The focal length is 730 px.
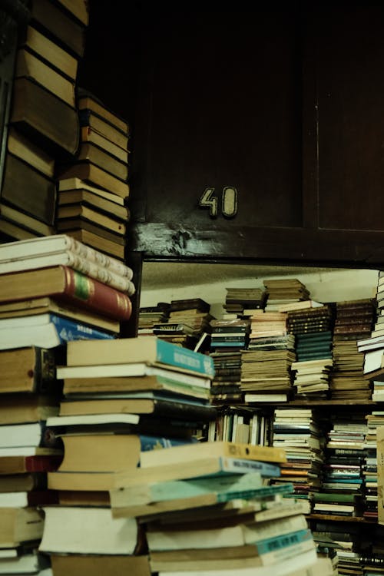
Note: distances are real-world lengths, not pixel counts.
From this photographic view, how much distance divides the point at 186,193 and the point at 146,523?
6.16 feet

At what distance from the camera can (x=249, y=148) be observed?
3393mm

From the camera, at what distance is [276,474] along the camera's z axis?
1.88m

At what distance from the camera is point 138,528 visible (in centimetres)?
175

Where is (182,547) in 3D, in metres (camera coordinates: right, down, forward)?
(-0.02, 0.60, 1.68)

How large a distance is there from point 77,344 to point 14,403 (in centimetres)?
25

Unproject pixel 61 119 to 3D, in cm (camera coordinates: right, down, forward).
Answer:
(-49, -63, 269)

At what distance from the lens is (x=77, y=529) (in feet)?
6.14

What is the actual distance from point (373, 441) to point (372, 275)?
4.52ft

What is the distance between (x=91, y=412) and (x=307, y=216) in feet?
5.60

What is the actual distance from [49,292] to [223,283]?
408cm

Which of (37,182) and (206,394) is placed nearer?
(206,394)

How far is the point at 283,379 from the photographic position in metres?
5.02

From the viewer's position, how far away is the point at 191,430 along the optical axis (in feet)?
7.18

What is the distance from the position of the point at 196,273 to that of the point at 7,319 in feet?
12.3

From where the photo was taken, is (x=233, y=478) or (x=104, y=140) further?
(x=104, y=140)

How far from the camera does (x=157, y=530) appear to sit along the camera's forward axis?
171 centimetres

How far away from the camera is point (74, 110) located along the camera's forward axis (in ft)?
9.14

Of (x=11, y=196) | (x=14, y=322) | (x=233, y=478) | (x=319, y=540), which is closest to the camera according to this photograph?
(x=233, y=478)

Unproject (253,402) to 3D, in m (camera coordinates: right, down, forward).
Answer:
(0.43, 0.81, 5.13)

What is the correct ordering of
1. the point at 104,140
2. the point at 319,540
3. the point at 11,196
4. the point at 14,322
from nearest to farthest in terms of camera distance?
the point at 14,322
the point at 11,196
the point at 104,140
the point at 319,540

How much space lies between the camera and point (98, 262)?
2240 millimetres
